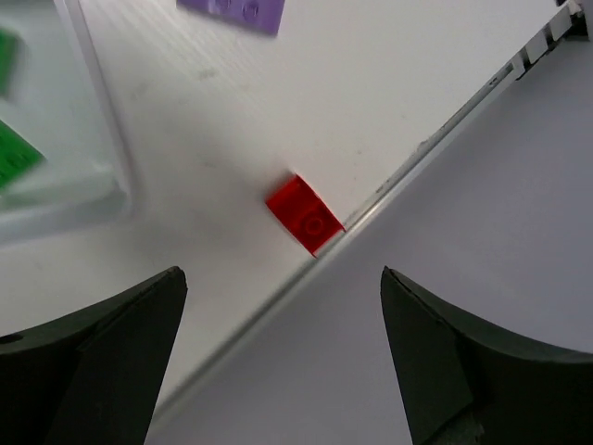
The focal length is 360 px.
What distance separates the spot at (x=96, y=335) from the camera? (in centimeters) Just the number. 8.3
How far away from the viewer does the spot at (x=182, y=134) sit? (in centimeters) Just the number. 24.3
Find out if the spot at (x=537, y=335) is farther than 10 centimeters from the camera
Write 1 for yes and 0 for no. 1
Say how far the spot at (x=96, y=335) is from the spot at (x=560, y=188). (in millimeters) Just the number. 321
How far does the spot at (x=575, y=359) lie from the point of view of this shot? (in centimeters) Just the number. 4.7
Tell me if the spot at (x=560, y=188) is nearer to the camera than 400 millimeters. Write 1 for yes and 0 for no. 1
